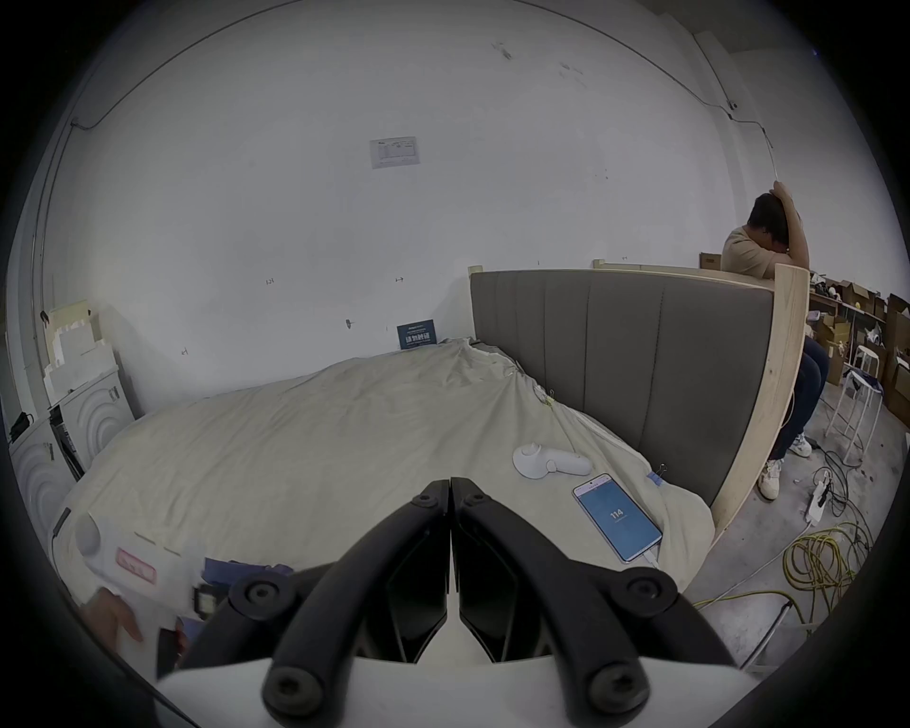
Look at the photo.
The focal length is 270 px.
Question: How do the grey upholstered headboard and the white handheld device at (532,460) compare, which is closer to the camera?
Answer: the grey upholstered headboard

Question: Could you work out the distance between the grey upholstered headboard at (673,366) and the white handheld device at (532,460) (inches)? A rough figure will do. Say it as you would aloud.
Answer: ten inches

